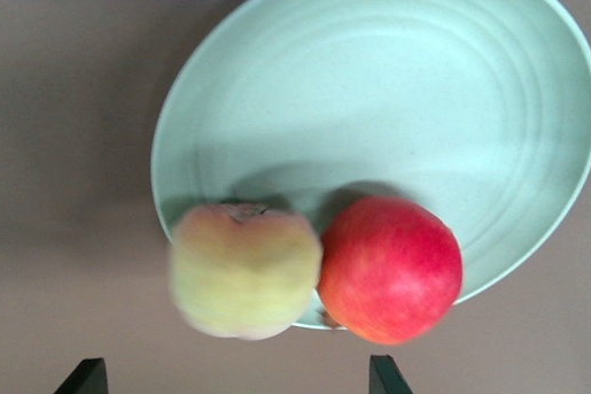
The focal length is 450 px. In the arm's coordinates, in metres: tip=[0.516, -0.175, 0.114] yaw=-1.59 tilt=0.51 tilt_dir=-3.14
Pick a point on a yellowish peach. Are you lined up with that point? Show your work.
Yellowish peach: pixel (242, 272)
Where the gripper would land: (242, 247)
Gap right in the image ≈ 0.000 m
Gap up in the image ≈ -0.008 m
Image right, in the arm's axes = (cos(yaw), sin(yaw)) = (cos(-1.59), sin(-1.59)) = (-0.019, -1.000)
Image up, in the arm's axes = (-sin(yaw), cos(yaw)) = (1.000, -0.019)
Move = gap right * image right + gap up * image up = 0.000 * (-0.019, -1.000) + (-0.008) * (1.000, -0.019) = (-0.008, 0.000) m
Goal = tip + move = (0.516, -0.175) + (-0.008, 0.000) = (0.508, -0.175) m
Length of the move = sqrt((-0.008)^2 + 0.000^2) = 0.008 m
Lined up (within 0.02 m)? 0.008 < 0.02, so yes
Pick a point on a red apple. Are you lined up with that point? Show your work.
Red apple: pixel (390, 270)
Where the gripper would land: (242, 247)
Gap right in the image ≈ 0.073 m
Gap up in the image ≈ -0.012 m
Image right, in the arm's axes = (cos(yaw), sin(yaw)) = (cos(-1.59), sin(-1.59)) = (-0.019, -1.000)
Image up, in the arm's axes = (-sin(yaw), cos(yaw)) = (1.000, -0.019)
Move = gap right * image right + gap up * image up = 0.073 * (-0.019, -1.000) + (-0.012) * (1.000, -0.019) = (-0.013, -0.073) m
Goal = tip + move = (0.516, -0.175) + (-0.013, -0.073) = (0.503, -0.248) m
Length of the move = sqrt((-0.013)^2 + (-0.073)^2) = 0.074 m
Lined up (within 0.02 m)? 0.074 >= 0.02, so no
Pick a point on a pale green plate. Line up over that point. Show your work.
Pale green plate: pixel (390, 76)
Where the gripper would land: (242, 247)
Gap right in the image ≈ 0.075 m
Gap up in the image ≈ 0.066 m
Image right, in the arm's axes = (cos(yaw), sin(yaw)) = (cos(-1.59), sin(-1.59)) = (-0.019, -1.000)
Image up, in the arm's axes = (-sin(yaw), cos(yaw)) = (1.000, -0.019)
Move = gap right * image right + gap up * image up = 0.075 * (-0.019, -1.000) + 0.066 * (1.000, -0.019) = (0.065, -0.076) m
Goal = tip + move = (0.516, -0.175) + (0.065, -0.076) = (0.581, -0.251) m
Length of the move = sqrt(0.065^2 + (-0.076)^2) = 0.100 m
Lined up to begin with (within 0.02 m)? 0.100 >= 0.02, so no
